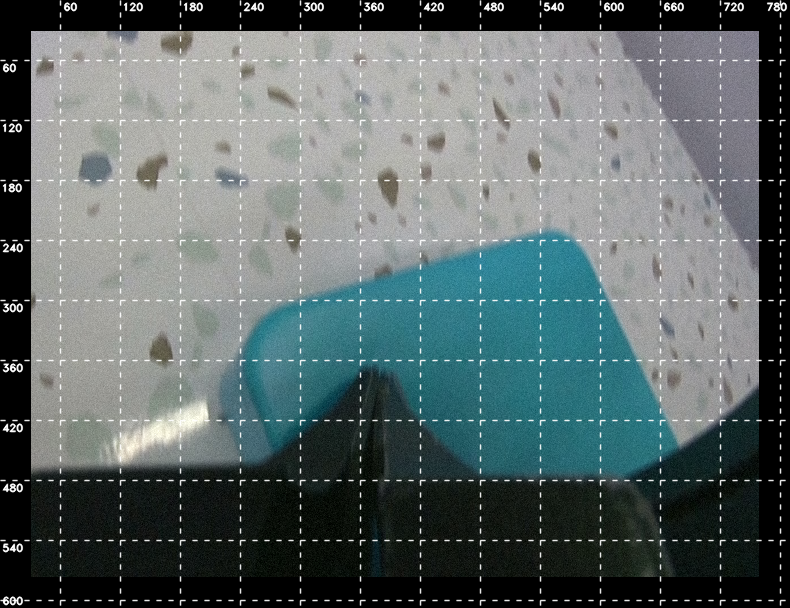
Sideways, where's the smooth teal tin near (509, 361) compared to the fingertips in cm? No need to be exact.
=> right by 5
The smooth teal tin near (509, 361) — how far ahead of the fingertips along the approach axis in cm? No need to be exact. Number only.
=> 2
